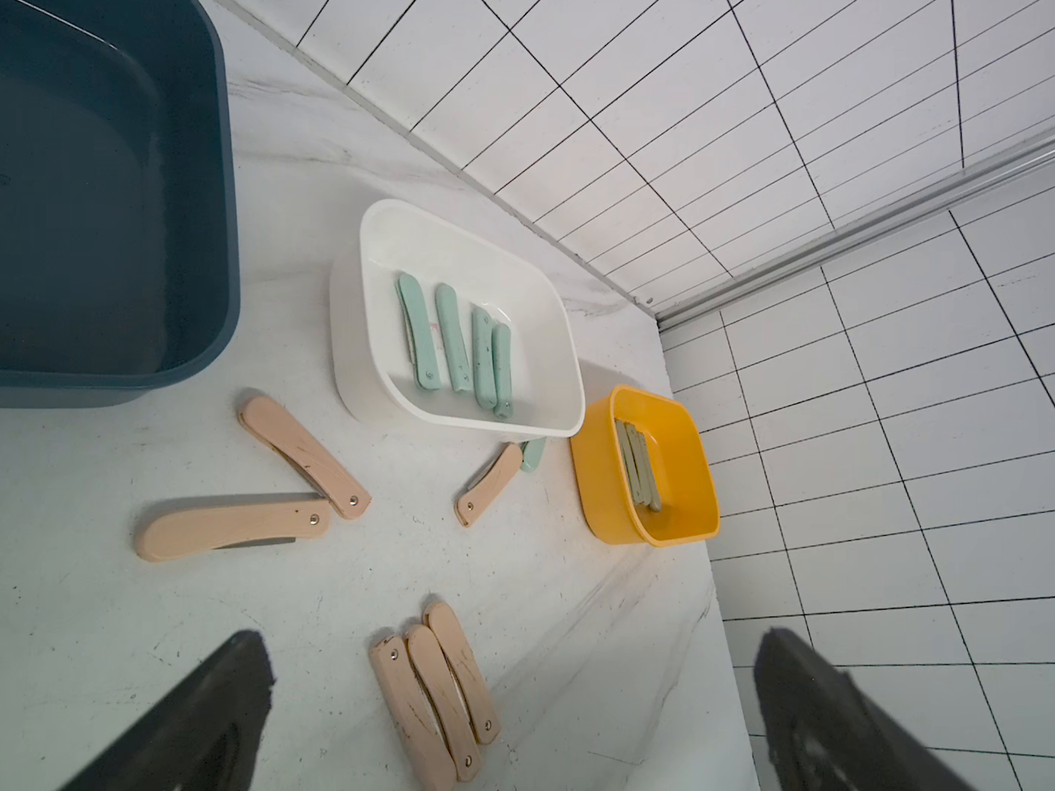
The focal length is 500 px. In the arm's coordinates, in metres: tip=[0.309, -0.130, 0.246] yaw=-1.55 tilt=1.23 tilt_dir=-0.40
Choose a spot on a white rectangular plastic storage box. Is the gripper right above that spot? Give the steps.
White rectangular plastic storage box: pixel (404, 239)
Where the gripper would land: (109, 687)
Gap right in the picture ≈ 0.090 m
Gap up in the picture ≈ 0.294 m
Picture right, in the arm's axes = (cos(yaw), sin(yaw)) = (cos(-1.55), sin(-1.55)) = (0.021, -1.000)
Picture up, in the arm's axes = (-sin(yaw), cos(yaw)) = (1.000, 0.021)
Move = gap right × picture right + gap up × picture up = 0.090 × (0.021, -1.000) + 0.294 × (1.000, 0.021) = (0.296, -0.084) m
New position = tip + move = (0.309, -0.130) + (0.296, -0.084) = (0.605, -0.214) m
Length of the move = √(0.296² + (-0.084)²) = 0.308 m
Lined up (within 0.02 m)? 0.308 ≥ 0.02, so no
